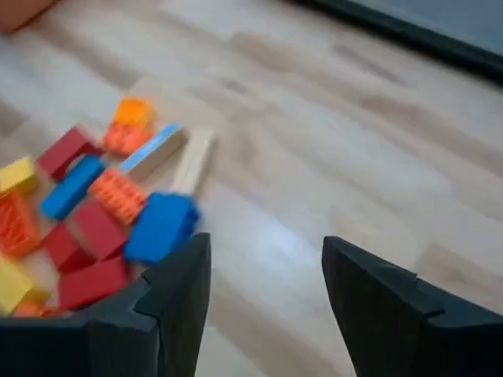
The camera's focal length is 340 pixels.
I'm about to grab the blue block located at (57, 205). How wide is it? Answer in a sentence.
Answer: Edge to edge, the blue block located at (57, 205) spans 28 millimeters.
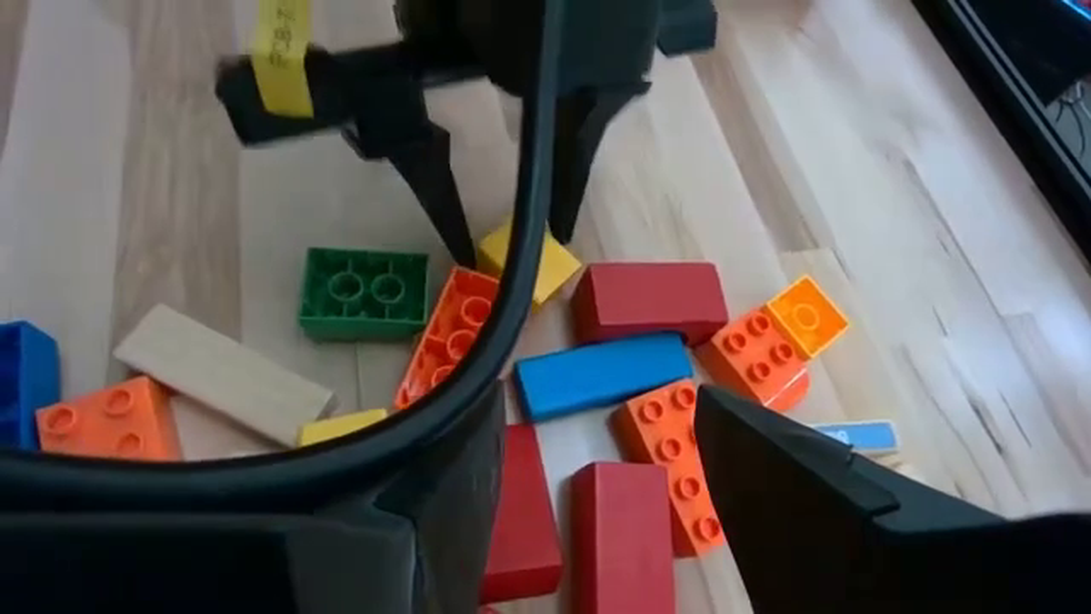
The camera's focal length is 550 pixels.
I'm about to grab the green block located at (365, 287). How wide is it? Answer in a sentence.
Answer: Edge to edge, the green block located at (365, 287) spans 47 millimeters.
